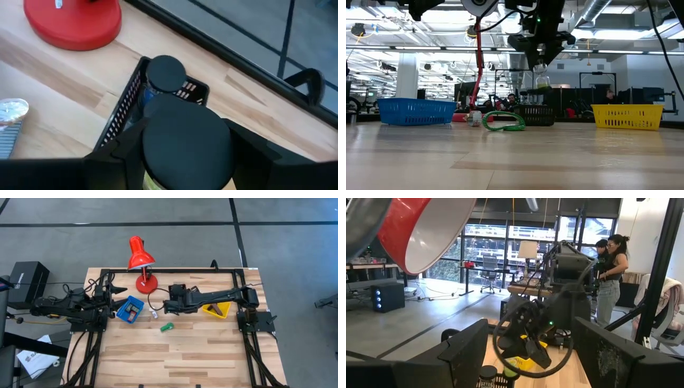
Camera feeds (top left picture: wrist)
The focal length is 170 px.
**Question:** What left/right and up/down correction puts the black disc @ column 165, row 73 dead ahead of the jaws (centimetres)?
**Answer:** Move the gripper 1.4 cm left and 1.2 cm up.

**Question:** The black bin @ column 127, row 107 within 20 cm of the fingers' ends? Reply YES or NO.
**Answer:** YES.

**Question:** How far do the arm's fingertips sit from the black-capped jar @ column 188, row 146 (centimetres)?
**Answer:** About 3.3 cm from the black-capped jar @ column 188, row 146.

